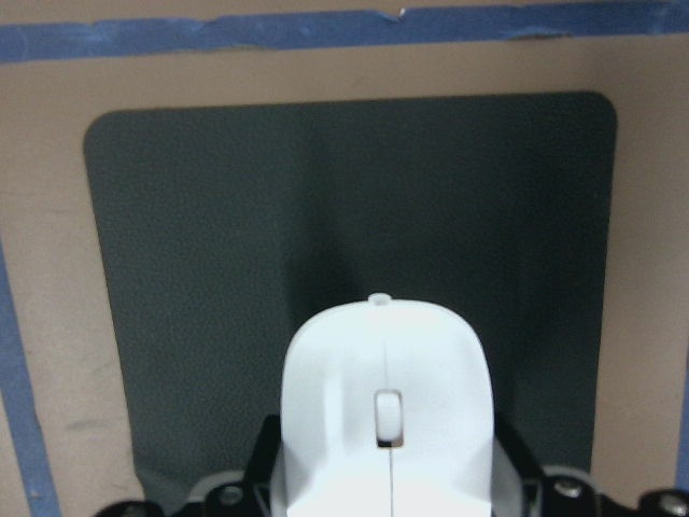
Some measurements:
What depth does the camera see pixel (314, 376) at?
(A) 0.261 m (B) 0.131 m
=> (B) 0.131 m
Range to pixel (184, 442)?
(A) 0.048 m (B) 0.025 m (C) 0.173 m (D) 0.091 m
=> (C) 0.173 m
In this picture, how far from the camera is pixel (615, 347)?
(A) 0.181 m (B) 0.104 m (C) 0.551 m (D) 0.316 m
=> (A) 0.181 m
